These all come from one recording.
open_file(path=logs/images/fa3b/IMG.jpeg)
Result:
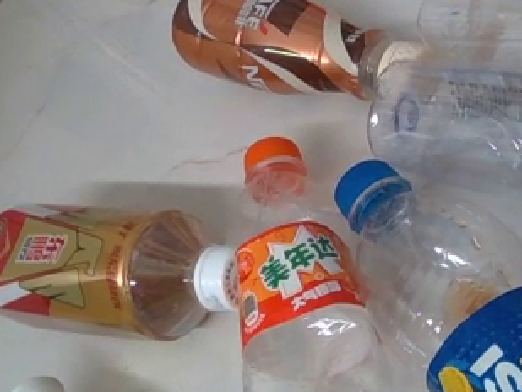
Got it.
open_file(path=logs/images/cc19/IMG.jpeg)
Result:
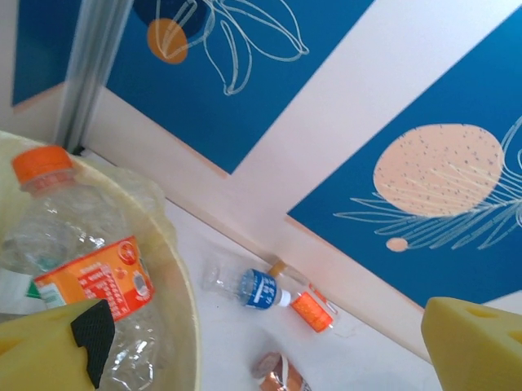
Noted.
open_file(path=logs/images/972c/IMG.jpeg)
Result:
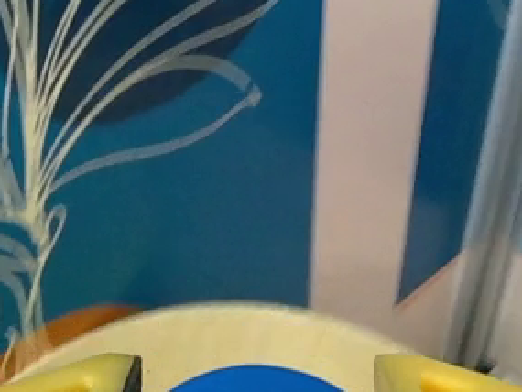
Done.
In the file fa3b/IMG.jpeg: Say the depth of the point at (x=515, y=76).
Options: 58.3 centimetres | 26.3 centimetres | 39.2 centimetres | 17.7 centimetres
26.3 centimetres
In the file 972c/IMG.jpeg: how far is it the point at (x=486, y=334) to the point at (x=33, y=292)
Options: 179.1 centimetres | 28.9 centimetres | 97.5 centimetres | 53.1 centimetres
53.1 centimetres
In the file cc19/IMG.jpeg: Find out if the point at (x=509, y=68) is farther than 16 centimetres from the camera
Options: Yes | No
Yes
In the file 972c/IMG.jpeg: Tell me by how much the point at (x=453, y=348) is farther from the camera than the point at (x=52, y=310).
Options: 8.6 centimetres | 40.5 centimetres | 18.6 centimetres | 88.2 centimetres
40.5 centimetres
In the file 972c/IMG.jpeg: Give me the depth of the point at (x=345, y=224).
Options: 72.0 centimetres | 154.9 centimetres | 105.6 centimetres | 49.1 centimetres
49.1 centimetres
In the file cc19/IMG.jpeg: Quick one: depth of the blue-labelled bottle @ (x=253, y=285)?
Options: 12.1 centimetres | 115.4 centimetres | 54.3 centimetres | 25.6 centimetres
54.3 centimetres
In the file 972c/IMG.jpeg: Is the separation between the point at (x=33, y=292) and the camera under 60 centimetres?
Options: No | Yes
Yes
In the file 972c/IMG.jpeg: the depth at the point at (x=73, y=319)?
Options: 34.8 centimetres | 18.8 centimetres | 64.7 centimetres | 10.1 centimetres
34.8 centimetres
